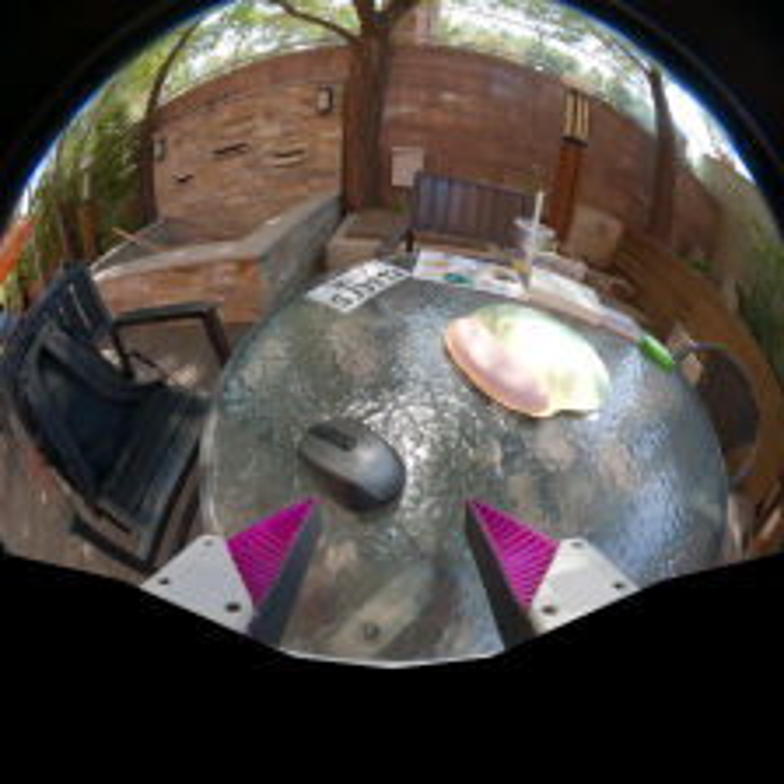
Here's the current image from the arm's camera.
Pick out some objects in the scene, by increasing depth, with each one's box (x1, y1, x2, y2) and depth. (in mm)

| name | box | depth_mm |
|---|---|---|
| black computer mouse | [298, 416, 406, 514] | 217 |
| iridescent mouse pad | [444, 304, 609, 416] | 357 |
| white book | [304, 259, 410, 315] | 454 |
| white book | [528, 266, 606, 326] | 483 |
| plastic cup with straw | [514, 189, 542, 294] | 519 |
| brown wooden bench | [374, 172, 532, 259] | 1062 |

